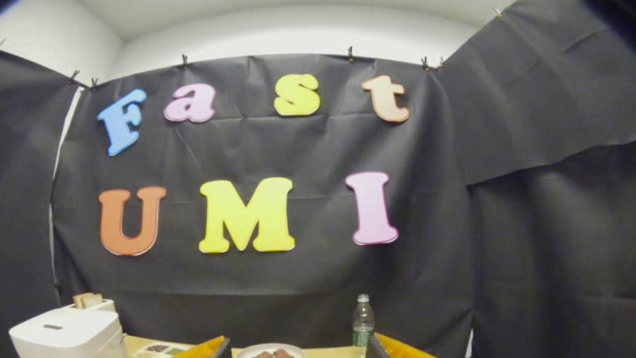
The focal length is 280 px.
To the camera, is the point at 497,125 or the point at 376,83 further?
the point at 376,83

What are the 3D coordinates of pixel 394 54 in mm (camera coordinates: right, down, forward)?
(456, -868, 1414)

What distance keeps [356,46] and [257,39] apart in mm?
663

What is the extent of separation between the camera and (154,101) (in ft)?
3.445

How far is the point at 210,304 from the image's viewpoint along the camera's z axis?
80.4 centimetres

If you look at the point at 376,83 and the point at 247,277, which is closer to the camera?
the point at 247,277

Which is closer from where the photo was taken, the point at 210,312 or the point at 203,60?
the point at 210,312

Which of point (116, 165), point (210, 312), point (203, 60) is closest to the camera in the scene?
point (210, 312)

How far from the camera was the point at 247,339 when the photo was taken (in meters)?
0.779

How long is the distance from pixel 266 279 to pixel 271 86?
3.096 ft

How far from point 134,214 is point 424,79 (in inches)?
59.52

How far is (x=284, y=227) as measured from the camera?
94.0cm

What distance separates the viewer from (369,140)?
3.604 feet

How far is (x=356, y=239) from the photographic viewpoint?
0.933m

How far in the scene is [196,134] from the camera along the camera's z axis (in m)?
1.042

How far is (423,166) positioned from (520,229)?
1.597ft

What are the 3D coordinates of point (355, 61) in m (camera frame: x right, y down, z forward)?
(0.202, -0.716, 1.295)

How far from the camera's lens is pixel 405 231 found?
3.172 ft

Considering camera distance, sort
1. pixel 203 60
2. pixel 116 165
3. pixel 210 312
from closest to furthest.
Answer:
1. pixel 210 312
2. pixel 116 165
3. pixel 203 60

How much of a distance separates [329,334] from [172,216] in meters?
0.774

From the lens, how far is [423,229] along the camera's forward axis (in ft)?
3.189

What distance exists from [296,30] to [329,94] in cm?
91.2

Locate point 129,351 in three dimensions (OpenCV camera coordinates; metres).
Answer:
(-0.604, 0.586, 0.526)
